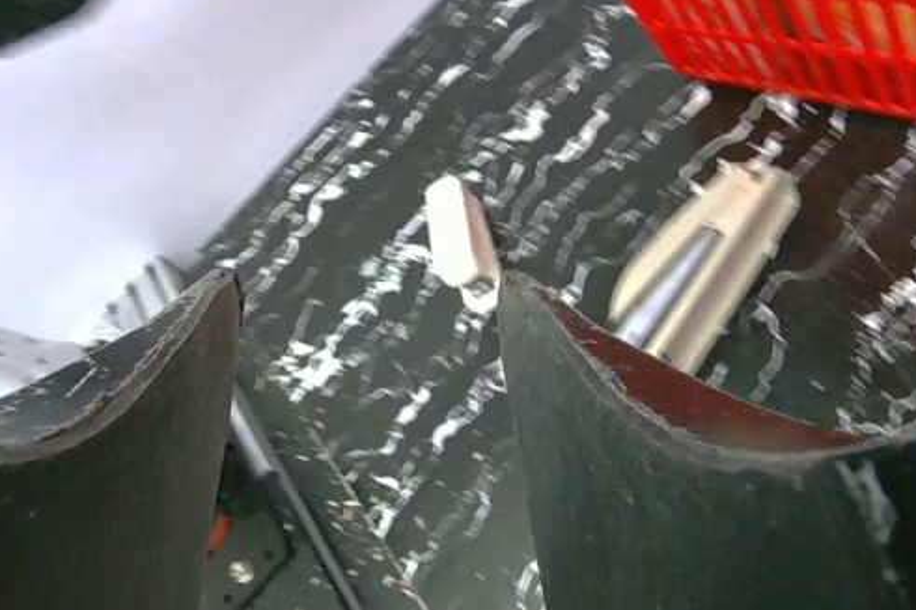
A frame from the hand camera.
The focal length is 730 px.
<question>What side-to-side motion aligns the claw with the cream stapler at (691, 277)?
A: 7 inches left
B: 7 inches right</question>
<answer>B</answer>
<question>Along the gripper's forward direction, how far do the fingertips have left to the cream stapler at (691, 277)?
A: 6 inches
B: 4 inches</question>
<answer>A</answer>
